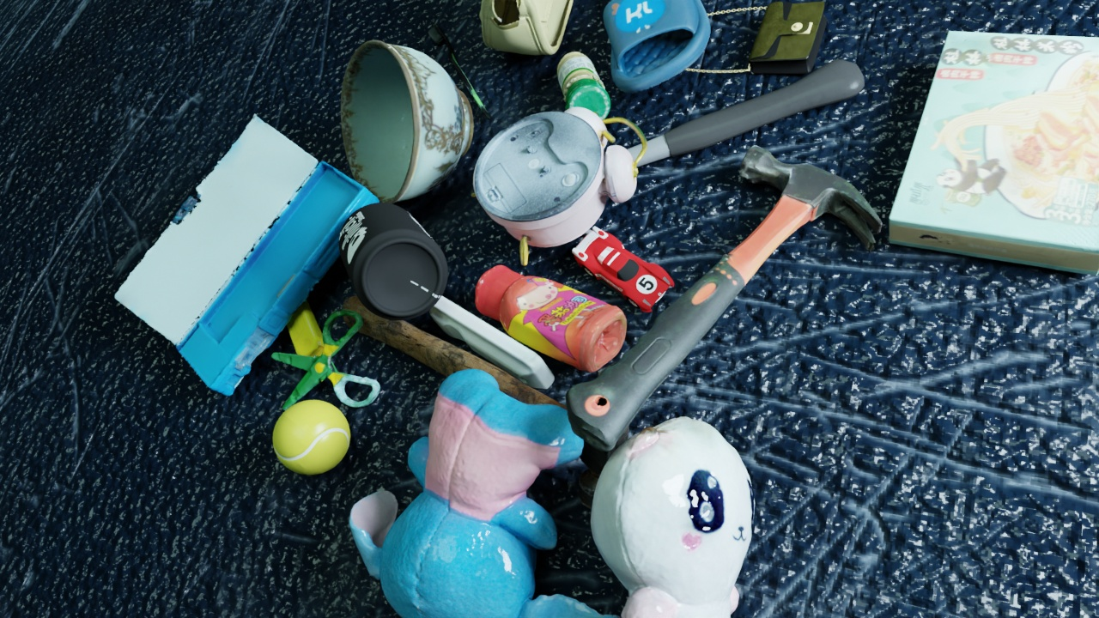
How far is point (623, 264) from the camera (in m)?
0.676
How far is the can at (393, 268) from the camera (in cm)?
71.4
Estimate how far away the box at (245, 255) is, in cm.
80.6
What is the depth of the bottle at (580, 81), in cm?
77.8
